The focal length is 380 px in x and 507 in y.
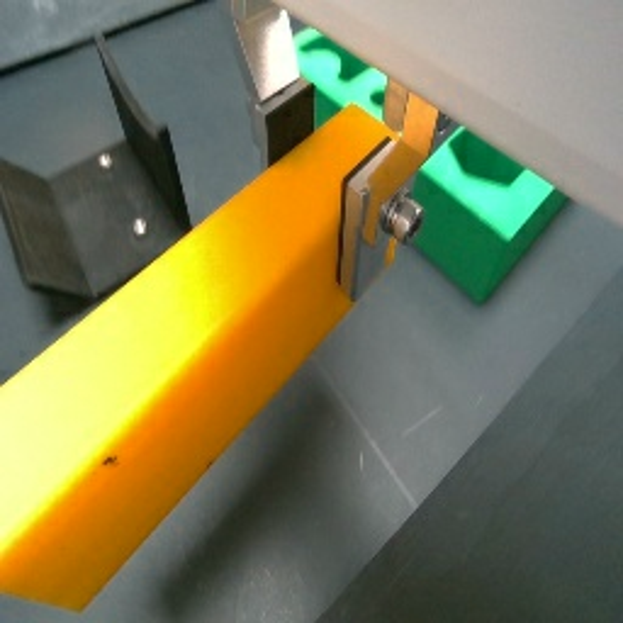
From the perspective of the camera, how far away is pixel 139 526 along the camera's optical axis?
0.136 meters

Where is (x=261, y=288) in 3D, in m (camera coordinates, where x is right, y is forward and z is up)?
(-0.014, 0.126, 0.006)

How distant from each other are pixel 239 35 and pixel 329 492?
168 millimetres

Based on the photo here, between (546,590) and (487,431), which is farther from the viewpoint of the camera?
(487,431)

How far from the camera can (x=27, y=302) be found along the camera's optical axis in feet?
0.870

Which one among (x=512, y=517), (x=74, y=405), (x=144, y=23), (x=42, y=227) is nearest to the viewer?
(x=74, y=405)

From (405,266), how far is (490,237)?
0.063m

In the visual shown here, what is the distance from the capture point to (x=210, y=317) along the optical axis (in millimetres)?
120

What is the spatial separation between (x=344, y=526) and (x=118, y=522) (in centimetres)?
11.5

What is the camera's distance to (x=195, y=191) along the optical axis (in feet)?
1.045

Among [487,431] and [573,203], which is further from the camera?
[573,203]

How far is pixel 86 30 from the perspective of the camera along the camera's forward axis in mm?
426

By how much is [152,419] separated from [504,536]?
143 millimetres

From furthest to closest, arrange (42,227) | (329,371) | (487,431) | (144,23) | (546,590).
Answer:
(144,23) > (42,227) > (329,371) > (487,431) > (546,590)

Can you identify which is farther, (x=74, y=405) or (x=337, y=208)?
(x=337, y=208)

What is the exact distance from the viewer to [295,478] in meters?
0.209

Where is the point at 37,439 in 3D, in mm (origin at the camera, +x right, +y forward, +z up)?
(-73, 103, -26)

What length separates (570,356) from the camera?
0.738ft

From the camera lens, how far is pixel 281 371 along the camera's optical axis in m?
0.161

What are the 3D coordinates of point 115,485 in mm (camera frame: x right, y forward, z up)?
(-56, 113, -39)

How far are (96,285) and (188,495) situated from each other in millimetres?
134

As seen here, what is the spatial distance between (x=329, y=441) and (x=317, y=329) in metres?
0.072

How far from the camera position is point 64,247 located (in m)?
0.272
